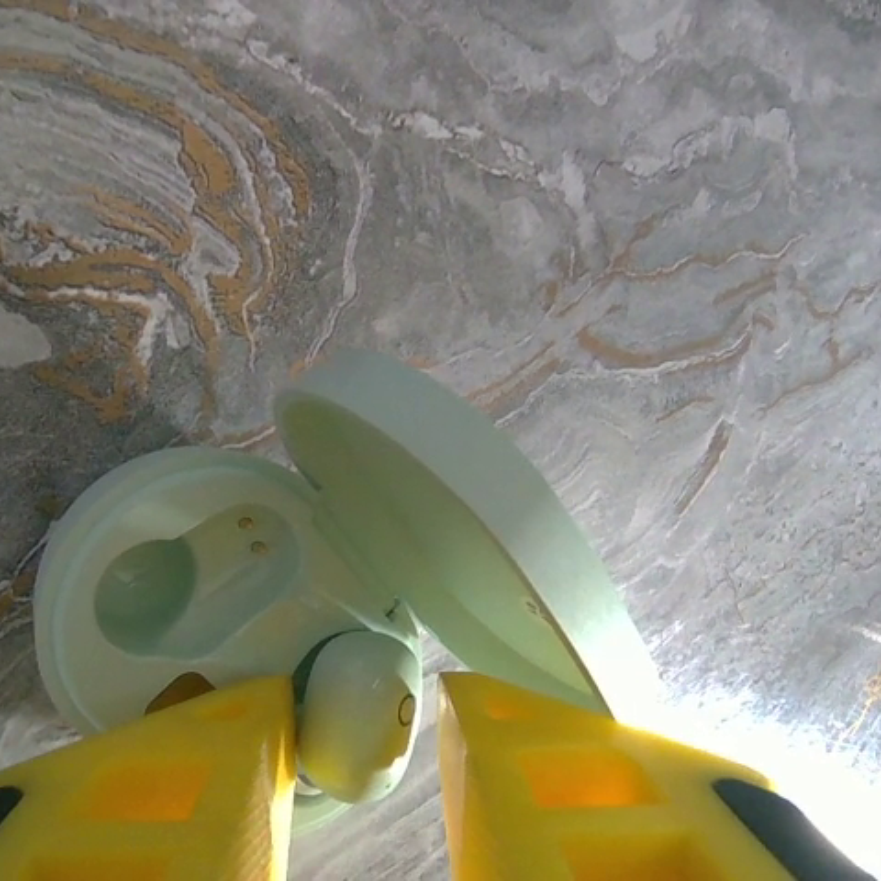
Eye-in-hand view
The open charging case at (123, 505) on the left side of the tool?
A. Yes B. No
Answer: A. Yes
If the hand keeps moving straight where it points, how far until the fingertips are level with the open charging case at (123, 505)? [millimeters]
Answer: 7 mm
